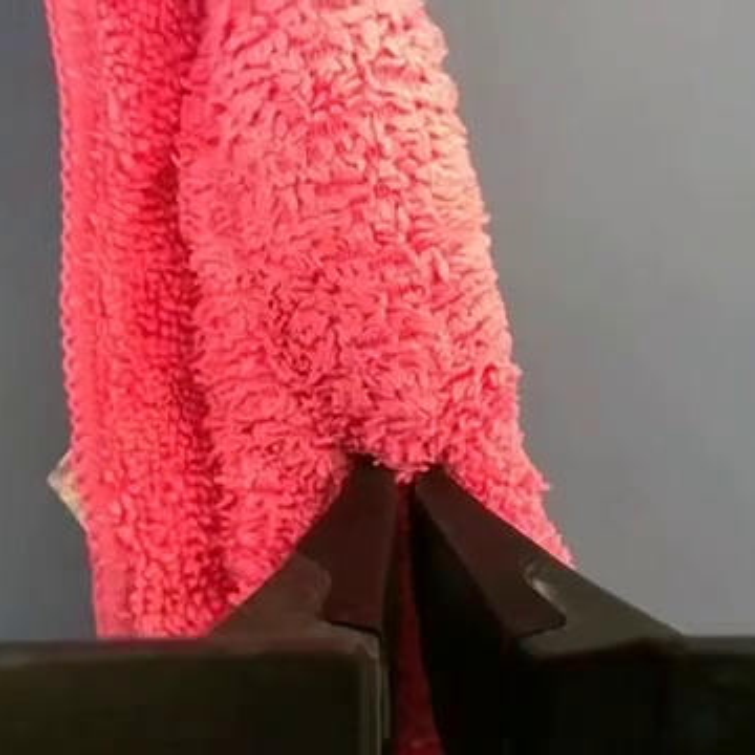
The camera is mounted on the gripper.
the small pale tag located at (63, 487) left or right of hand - left
